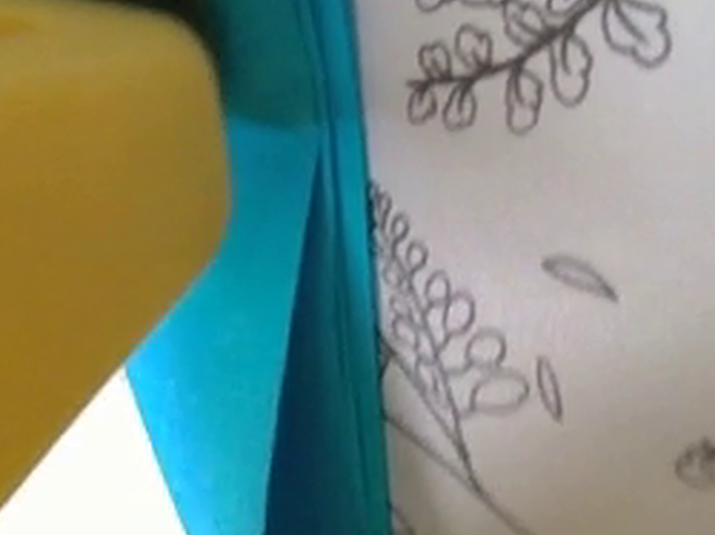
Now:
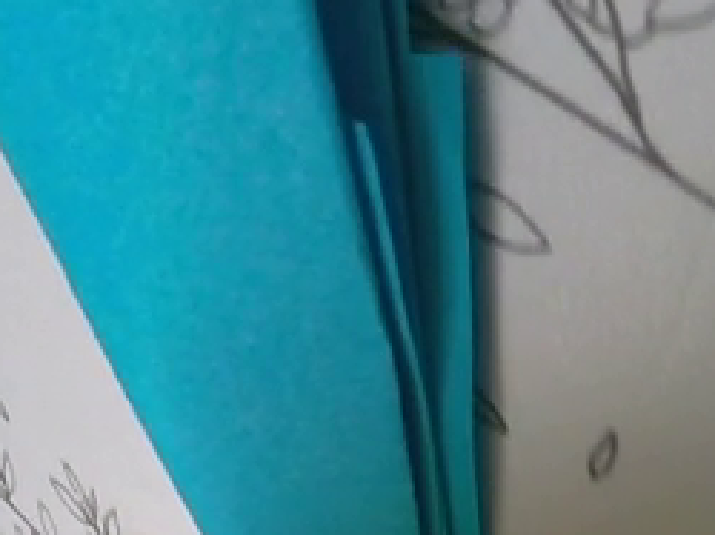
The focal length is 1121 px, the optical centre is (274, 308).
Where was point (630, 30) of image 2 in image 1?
[460, 405]
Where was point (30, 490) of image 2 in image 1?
out of view
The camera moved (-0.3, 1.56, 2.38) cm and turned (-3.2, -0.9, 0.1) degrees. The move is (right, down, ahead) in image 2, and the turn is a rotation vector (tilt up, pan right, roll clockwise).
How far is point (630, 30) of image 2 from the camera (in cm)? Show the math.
Same point in image 1: (460, 405)
Lens distortion: small
Corrected for the turn = (460, 405) rotated by (3.2, 0.9, -0.1) degrees = (478, 342)
Shift in y = 342 - 30 = 312 px
Pixels from centre = 342 - 308 = 34 px
Depth = (focal length * move down - pixels from centre * move ahead) / shift = (1121 * 1.56 - 34 * 2.38) / 312 = (1748.76 - 80.92) / 312 = 1667.84 / 312 = 5.3 cm
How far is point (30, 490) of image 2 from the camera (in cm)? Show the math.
Same point in image 1: out of view, so can't triangulate
Depth by eye ~ 12.1 cm
